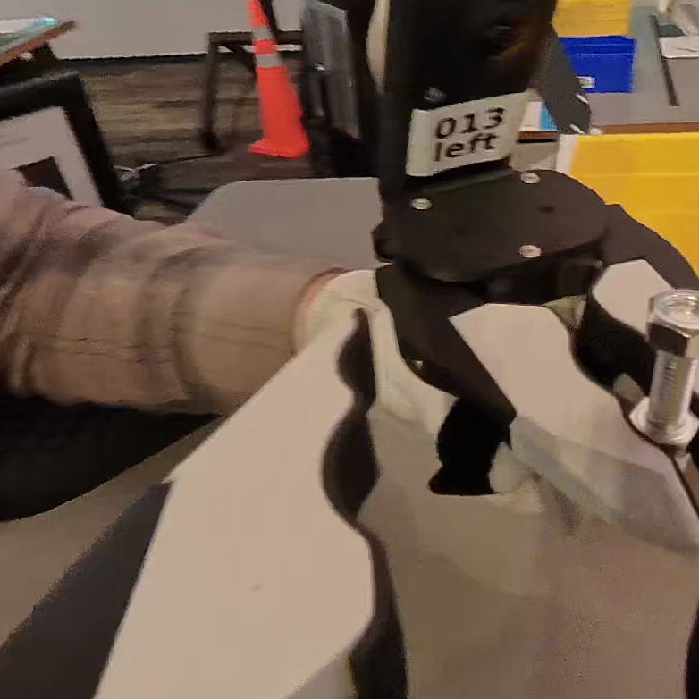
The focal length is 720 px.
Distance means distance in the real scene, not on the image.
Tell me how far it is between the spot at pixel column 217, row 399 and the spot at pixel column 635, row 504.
Measured point to point, the spot at pixel column 217, row 399 and the spot at pixel column 635, row 504 are 11.0 inches apart.
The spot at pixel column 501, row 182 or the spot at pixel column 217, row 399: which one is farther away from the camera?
Of the spot at pixel column 501, row 182 and the spot at pixel column 217, row 399, the camera is farther from the spot at pixel column 217, row 399.
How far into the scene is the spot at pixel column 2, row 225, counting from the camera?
The range from the camera to the spot at pixel column 2, row 225 is 17.5 inches.
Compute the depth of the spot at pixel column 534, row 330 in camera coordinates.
The scene depth at the spot at pixel column 534, row 330 is 7.6 inches.
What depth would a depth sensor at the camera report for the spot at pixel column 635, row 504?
In this image, the depth of the spot at pixel column 635, row 504 is roughly 6.1 inches.
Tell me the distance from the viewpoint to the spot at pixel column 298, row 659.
The distance between the lens and the spot at pixel column 298, row 659 is 2.8 inches.
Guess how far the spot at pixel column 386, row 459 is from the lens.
The spot at pixel column 386, row 459 has a depth from the camera of 16.3 inches.
